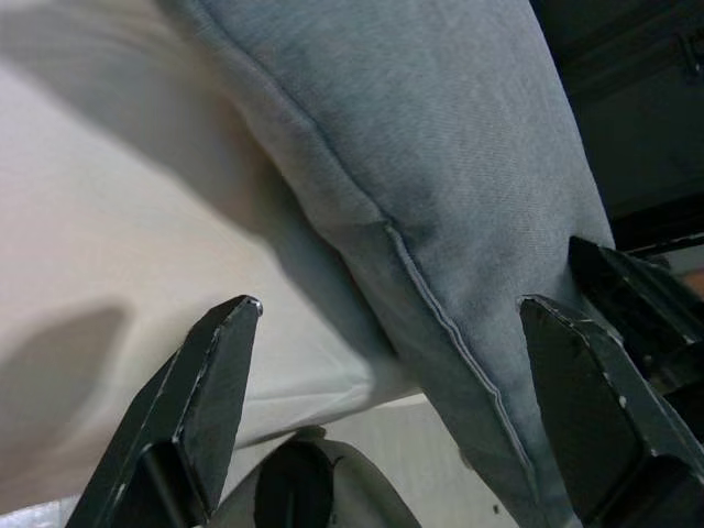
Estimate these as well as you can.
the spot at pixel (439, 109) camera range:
5.5 inches
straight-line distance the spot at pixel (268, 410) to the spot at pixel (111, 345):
3.0 inches
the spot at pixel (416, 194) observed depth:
5.6 inches
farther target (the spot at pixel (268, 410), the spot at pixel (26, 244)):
the spot at pixel (268, 410)
